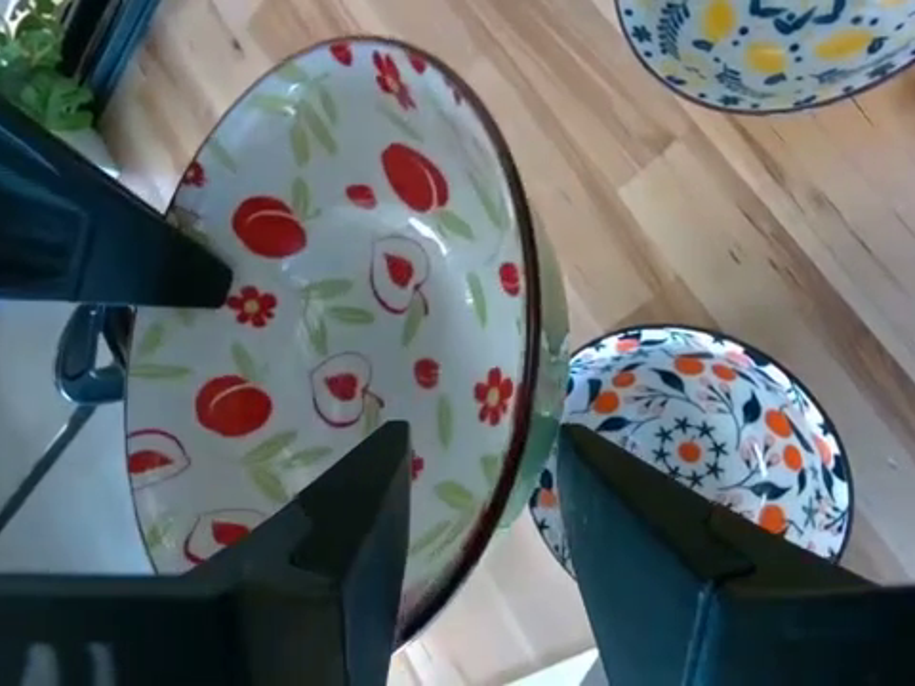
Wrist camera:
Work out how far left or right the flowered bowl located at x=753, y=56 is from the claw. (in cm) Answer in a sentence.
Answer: Laterally, the flowered bowl located at x=753, y=56 lies away from the gripper tips by 11.2 cm to the right.
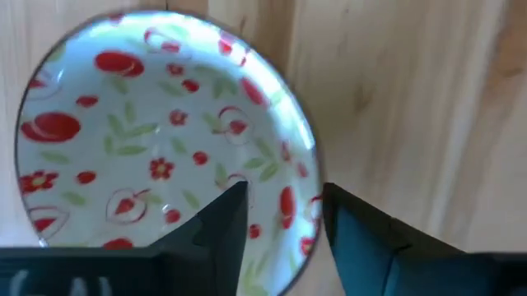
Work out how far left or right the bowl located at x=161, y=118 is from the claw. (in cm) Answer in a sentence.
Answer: Laterally, the bowl located at x=161, y=118 lies away from the gripper tips by 7.0 cm to the left.
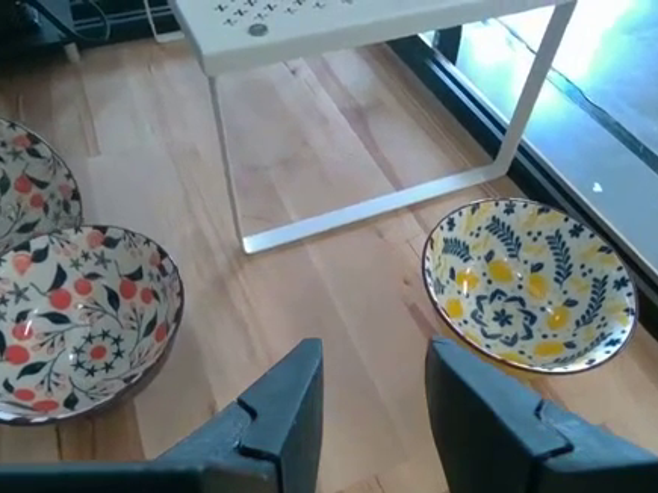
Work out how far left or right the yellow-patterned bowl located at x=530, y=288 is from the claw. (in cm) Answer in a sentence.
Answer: Laterally, the yellow-patterned bowl located at x=530, y=288 lies away from the gripper tips by 11.8 cm to the right.
